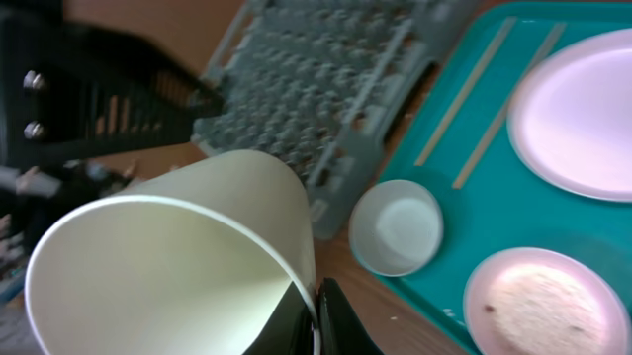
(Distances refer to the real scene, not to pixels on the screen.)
the spot at (409, 318) distance from the spot at (325, 315) - 37 centimetres.
the spot at (284, 137) distance from the spot at (502, 77) - 37 centimetres.
the spot at (165, 44) distance from the spot at (300, 138) - 45 centimetres.
farther from viewpoint the spot at (435, 105) vs the spot at (300, 138) - The spot at (300, 138).
the spot at (165, 44) depth (from camera) - 76 centimetres.
camera depth of the spot at (502, 77) - 41 centimetres.
